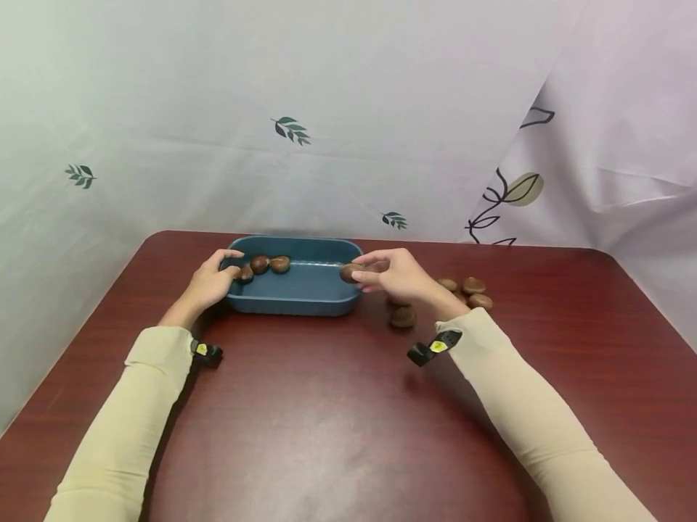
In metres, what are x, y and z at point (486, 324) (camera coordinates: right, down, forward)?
(0.165, 0.084, 0.401)

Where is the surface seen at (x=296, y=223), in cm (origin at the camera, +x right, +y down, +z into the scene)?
(-10.9, -8.8, 70.2)

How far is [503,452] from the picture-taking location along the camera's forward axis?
430 millimetres

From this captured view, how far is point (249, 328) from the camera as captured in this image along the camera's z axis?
555mm

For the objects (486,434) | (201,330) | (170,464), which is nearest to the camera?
(170,464)

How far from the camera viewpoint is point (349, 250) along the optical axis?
24.35 inches

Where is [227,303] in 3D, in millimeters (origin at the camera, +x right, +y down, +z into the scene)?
(-208, 82, 571)

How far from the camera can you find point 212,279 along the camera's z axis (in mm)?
501

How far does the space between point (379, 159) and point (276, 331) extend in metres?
0.369

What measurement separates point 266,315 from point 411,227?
0.354m

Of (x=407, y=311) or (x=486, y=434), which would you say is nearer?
(x=486, y=434)

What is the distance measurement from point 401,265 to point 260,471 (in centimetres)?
32.9

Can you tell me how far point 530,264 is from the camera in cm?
70.3

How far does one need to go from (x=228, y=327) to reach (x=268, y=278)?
0.122 metres

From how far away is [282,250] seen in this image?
63.1 centimetres

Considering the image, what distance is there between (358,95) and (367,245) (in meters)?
0.329

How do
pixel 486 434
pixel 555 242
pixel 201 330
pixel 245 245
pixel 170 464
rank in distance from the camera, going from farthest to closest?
1. pixel 555 242
2. pixel 245 245
3. pixel 201 330
4. pixel 486 434
5. pixel 170 464

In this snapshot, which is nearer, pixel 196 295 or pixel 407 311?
pixel 196 295

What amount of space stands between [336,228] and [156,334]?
0.399m

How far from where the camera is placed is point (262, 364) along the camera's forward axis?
502 millimetres

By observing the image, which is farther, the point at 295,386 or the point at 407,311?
the point at 407,311

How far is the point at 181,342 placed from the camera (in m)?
0.434

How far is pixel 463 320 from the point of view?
0.409 m
